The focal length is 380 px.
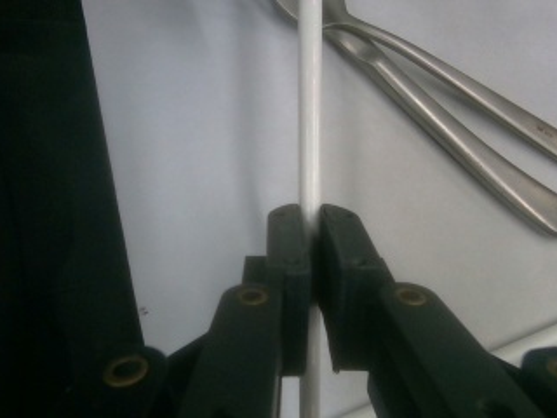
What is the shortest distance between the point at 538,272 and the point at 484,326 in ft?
0.108

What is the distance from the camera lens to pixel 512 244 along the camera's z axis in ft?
0.506

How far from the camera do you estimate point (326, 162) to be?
0.151 meters

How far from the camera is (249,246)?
0.465ft

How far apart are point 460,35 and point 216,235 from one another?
0.459ft

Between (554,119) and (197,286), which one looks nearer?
(197,286)

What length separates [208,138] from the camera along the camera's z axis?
0.484 ft

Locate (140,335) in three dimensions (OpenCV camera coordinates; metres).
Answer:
(-0.049, 0.045, 0.133)

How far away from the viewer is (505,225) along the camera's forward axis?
0.155 meters

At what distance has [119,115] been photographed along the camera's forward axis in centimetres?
14.5

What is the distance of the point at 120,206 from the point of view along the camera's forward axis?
0.457 feet

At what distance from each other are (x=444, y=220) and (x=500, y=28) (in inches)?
3.78

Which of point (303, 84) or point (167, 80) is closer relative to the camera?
point (303, 84)

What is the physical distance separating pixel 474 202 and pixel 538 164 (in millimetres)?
36

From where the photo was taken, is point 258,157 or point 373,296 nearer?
point 373,296

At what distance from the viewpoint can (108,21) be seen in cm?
15.2

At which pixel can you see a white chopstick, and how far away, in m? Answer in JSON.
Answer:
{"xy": [308, 112], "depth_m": 0.093}

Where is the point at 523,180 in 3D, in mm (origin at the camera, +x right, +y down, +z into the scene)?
(101, -12, 157)
